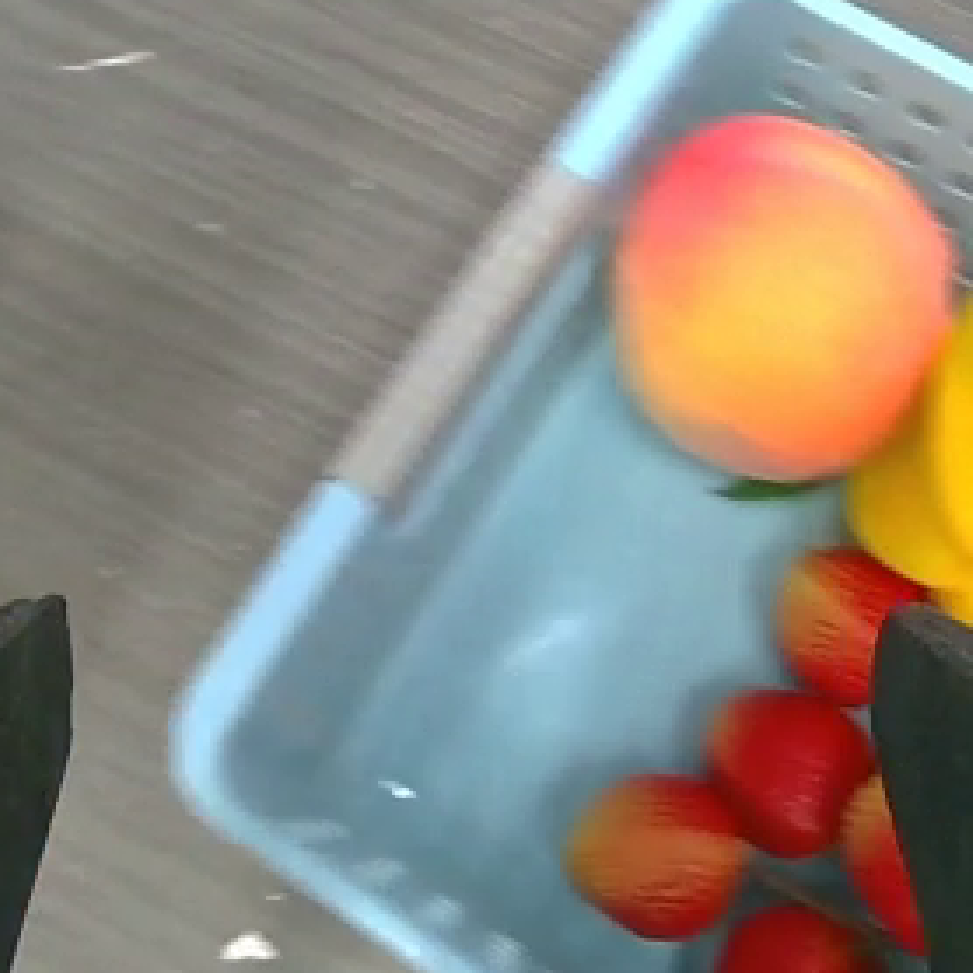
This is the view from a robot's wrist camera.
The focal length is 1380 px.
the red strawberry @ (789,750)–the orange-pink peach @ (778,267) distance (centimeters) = 10.2
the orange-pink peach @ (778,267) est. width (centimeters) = 7.0
